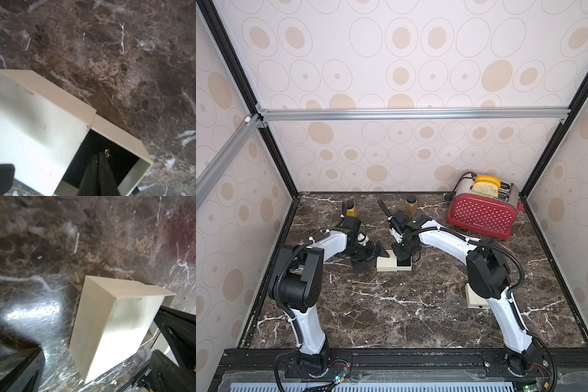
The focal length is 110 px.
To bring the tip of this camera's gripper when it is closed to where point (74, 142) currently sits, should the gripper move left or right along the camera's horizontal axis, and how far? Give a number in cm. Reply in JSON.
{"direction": "left", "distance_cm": 1.9}

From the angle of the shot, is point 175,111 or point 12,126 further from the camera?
point 175,111

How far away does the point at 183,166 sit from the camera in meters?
0.122

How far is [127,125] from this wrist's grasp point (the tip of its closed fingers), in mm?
44

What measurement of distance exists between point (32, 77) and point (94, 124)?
0.226ft

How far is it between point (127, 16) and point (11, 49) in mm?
119

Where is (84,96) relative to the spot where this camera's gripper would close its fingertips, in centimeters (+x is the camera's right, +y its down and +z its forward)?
(-1.5, -5.2, 2.1)

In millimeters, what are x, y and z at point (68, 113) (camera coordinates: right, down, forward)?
(-22, 11, 82)

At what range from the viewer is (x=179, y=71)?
0.339ft

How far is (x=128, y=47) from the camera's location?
10.3cm

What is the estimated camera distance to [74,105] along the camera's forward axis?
0.096 meters

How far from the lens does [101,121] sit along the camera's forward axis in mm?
104

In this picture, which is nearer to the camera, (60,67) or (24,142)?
(24,142)

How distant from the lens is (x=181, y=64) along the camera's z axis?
0.102 metres

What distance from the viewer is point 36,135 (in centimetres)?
8.7

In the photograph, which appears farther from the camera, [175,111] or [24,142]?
[175,111]

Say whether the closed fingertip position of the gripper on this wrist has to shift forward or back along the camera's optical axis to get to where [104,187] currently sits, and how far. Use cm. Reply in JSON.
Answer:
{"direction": "back", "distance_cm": 3.4}

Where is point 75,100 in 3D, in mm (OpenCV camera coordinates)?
(-22, 2, 108)

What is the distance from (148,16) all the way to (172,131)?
0.108 m

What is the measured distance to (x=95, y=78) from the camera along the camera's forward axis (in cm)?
11.1

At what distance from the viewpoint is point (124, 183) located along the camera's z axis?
10.5 cm

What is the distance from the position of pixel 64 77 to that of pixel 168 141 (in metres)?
0.128

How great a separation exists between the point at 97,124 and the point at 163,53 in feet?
0.282

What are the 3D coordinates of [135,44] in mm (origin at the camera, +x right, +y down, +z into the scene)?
(35, -47, 102)

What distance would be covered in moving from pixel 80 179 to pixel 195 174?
129 mm
